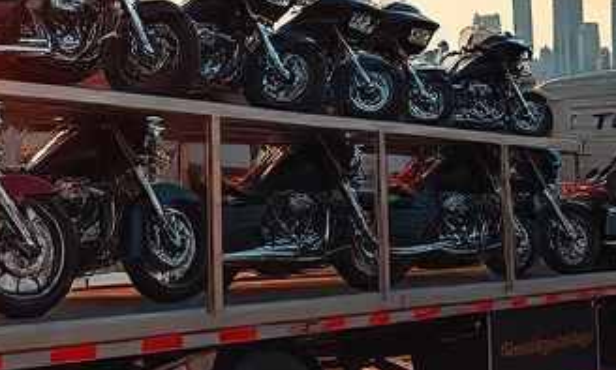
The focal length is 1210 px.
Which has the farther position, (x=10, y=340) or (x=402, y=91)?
(x=402, y=91)

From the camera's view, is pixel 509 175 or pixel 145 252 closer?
pixel 145 252

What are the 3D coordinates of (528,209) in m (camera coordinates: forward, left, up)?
(8.90, -1.58, -0.17)

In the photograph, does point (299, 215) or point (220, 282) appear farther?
point (299, 215)

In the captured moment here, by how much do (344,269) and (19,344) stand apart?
10.5 ft

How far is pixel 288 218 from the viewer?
6798mm

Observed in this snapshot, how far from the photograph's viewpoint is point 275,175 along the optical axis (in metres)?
7.06

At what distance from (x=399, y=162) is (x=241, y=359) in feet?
14.0

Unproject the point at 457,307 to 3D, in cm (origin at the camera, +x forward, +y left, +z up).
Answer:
(675, -81, -66)

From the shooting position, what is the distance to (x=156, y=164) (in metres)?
5.99

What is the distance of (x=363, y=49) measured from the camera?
835 centimetres

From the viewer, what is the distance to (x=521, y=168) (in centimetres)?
897

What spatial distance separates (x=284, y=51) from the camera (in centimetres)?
731

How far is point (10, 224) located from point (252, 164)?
2.54 m

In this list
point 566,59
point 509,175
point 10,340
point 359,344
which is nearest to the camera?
point 10,340

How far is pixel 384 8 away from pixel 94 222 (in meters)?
3.48

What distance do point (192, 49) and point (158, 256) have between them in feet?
3.90

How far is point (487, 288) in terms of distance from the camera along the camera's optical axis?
23.5 feet

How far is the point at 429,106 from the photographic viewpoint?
868cm

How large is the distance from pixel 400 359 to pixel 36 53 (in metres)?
3.07

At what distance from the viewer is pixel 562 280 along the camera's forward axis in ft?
26.3

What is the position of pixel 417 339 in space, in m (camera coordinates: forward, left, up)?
(7.13, -0.62, -0.88)

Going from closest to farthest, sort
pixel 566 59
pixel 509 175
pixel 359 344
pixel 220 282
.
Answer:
1. pixel 220 282
2. pixel 359 344
3. pixel 509 175
4. pixel 566 59
